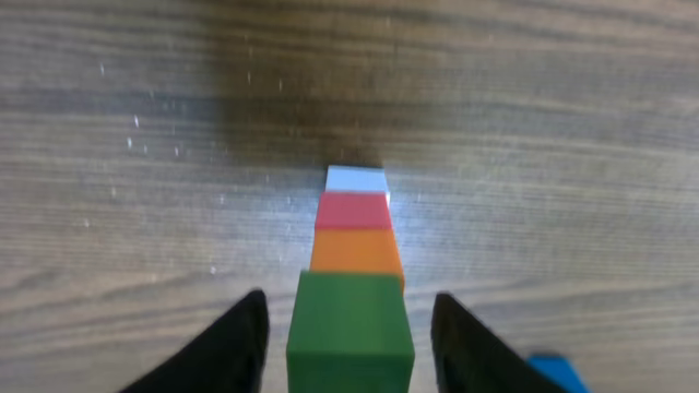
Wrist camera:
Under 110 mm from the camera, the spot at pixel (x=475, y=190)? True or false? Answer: False
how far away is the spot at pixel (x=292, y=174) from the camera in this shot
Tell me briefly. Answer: Approximately 165 mm.
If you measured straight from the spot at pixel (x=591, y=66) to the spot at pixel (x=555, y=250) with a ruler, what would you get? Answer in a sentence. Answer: They're about 90 mm apart.
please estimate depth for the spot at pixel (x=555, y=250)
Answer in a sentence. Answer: The depth is 184 mm.
